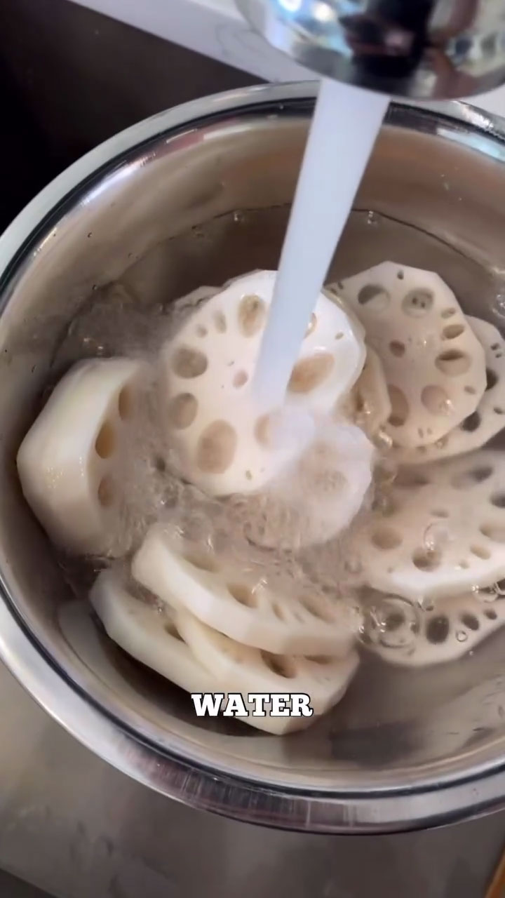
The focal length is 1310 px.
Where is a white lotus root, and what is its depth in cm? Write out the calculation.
Location: (183, 664)
Endpoints: (90, 599), (334, 701)
Size in pixels = sqrt((334 - 90)**2 + (701 - 599)**2) = 264 px
Actual size ~ 7.6 cm
Depth = focal length * actual size / size in pixels = 1310 * 7.6 / 264 = 37.7 cm
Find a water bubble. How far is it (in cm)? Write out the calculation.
Location: (390, 623)
Endpoints: (361, 631), (419, 615)
Size in pixels = sqrt((419 - 361)**2 + (631 - 615)**2) = 60 px
Actual size ~ 1.9 cm
Depth = focal length * actual size / size in pixels = 1310 * 1.9 / 60 = 41.5 cm
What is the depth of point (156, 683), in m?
0.377
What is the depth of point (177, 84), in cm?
49.4
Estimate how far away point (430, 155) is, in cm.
42.6
